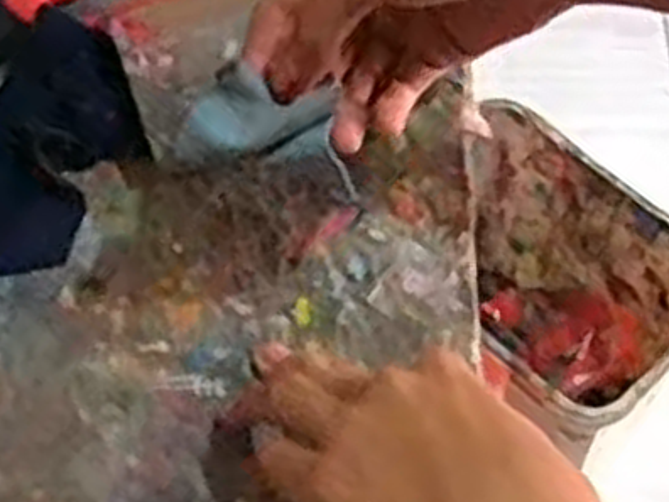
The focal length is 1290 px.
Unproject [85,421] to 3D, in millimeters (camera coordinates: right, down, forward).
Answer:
(-94, 65, 514)

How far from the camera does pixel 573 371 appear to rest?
107.3cm

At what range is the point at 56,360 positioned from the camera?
1.736 feet

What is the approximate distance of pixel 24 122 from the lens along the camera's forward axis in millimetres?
588

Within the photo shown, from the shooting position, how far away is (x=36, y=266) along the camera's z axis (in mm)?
553

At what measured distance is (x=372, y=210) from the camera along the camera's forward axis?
0.56 meters

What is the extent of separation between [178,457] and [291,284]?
0.275 ft

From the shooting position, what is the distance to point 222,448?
50.4cm

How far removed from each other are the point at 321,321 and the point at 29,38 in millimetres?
199

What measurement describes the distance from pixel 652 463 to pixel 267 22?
826mm

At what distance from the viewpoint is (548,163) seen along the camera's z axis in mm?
1108

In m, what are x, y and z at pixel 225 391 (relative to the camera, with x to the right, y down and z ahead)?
(-0.041, 0.054, 0.515)

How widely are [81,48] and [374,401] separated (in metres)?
0.26

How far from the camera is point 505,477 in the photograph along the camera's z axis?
395mm

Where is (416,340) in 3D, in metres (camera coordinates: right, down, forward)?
(0.034, 0.036, 0.526)

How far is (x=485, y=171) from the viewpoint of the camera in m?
1.19
